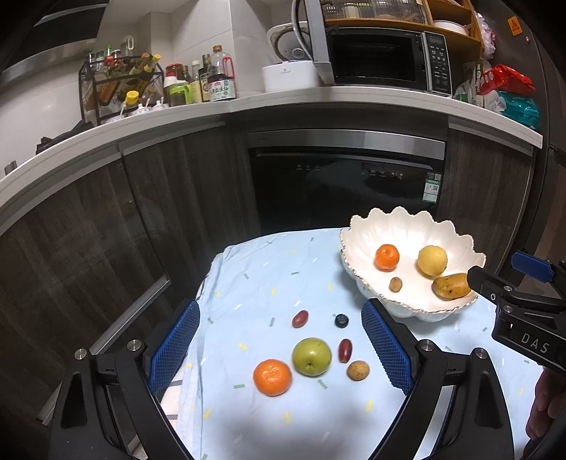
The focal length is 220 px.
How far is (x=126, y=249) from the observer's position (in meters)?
0.39

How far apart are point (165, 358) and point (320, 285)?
1.053ft

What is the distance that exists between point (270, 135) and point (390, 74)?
0.48 m

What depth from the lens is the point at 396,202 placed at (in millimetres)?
545

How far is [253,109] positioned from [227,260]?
45.6 centimetres

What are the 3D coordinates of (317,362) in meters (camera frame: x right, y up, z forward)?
(0.042, -0.137, 0.216)

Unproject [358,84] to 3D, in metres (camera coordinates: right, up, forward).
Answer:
(0.266, 0.536, 0.567)

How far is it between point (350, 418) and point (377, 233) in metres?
0.35

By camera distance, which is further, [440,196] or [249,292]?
[440,196]

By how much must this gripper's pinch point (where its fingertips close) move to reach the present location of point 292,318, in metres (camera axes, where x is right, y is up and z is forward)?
(0.018, -0.078, 0.170)

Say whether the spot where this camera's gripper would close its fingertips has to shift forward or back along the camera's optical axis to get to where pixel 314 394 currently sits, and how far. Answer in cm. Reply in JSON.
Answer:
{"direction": "forward", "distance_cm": 8.0}

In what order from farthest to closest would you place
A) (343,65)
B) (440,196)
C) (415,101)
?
1. (343,65)
2. (440,196)
3. (415,101)

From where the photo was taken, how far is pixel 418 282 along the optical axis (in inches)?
12.84

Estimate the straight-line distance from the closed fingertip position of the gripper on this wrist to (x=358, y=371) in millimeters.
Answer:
171

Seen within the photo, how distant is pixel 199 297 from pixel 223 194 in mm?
386

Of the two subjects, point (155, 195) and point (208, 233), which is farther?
point (208, 233)

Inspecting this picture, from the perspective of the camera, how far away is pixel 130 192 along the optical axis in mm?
371

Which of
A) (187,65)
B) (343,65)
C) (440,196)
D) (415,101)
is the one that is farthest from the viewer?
(187,65)

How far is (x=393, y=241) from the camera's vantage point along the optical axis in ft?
1.37

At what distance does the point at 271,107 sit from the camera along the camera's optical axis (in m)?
0.54

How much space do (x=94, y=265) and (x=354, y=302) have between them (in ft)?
1.61

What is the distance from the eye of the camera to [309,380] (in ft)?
0.75

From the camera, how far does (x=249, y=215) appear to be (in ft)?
2.60

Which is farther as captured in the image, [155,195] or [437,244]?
[155,195]

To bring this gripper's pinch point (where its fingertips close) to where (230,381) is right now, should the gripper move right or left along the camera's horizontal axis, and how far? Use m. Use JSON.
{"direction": "left", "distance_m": 0.064}

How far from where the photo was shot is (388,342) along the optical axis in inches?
2.99

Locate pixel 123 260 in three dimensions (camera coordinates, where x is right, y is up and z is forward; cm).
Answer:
(-34.0, -4.2, 38.1)
